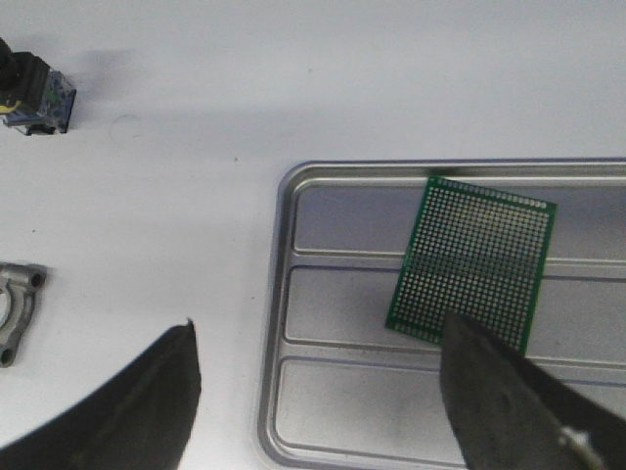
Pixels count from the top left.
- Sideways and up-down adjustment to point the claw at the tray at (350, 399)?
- 1.5 cm to the right / 8.1 cm down
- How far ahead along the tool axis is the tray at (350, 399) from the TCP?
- ~8.0 cm
